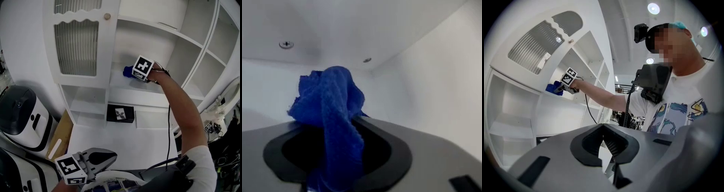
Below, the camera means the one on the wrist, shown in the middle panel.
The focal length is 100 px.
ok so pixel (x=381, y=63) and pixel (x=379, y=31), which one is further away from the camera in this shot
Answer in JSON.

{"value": "pixel (x=381, y=63)"}

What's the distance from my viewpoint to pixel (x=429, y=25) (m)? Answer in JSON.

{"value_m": 0.129}

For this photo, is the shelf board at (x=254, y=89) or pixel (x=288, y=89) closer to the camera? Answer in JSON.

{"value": "shelf board at (x=254, y=89)"}

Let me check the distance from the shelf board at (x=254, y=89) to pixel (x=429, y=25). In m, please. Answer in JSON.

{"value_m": 0.254}

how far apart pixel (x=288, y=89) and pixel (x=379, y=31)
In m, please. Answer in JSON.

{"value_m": 0.132}

